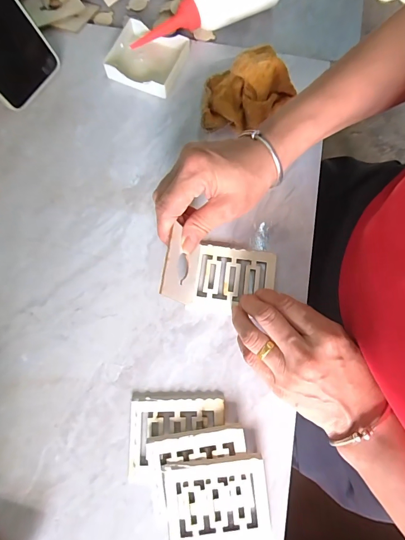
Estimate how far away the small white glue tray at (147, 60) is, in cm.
37.0
